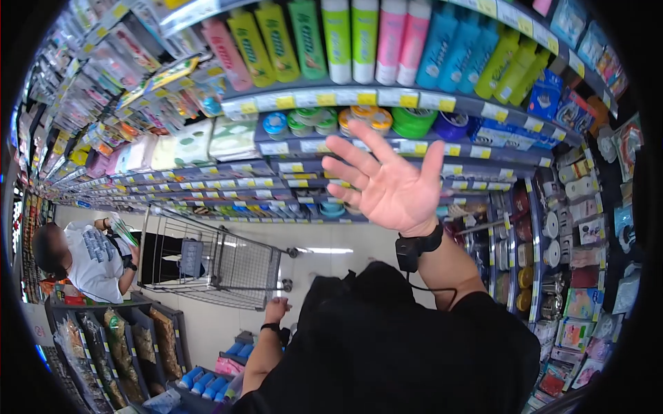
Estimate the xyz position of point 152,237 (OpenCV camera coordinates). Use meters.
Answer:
(-0.995, 0.225, 0.894)

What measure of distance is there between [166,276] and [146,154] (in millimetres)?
1136

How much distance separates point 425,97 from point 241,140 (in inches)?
22.25

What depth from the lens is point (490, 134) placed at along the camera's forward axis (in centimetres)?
47.2

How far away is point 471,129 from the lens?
1.665 ft

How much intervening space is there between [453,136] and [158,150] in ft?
3.80

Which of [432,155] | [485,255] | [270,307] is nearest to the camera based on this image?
[432,155]

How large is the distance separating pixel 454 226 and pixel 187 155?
163.8 centimetres

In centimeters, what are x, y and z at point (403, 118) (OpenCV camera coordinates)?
(20.0, -20.9, 50.0)

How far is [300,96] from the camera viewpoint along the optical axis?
392mm

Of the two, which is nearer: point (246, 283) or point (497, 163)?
point (497, 163)

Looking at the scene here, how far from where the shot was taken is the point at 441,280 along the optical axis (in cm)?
33.8

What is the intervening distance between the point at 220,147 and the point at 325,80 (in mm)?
482

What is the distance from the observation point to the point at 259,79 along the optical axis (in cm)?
37.5

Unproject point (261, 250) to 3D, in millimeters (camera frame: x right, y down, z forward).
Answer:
(-418, 336, 1294)

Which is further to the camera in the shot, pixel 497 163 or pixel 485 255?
pixel 485 255

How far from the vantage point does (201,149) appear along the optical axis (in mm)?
661

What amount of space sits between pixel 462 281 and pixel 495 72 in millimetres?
432

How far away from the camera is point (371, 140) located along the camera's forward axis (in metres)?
0.24

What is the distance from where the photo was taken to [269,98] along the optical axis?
0.40m

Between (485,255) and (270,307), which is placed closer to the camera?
(270,307)

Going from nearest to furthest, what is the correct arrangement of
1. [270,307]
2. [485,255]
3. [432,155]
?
[432,155] < [270,307] < [485,255]

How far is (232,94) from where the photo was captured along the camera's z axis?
0.40m
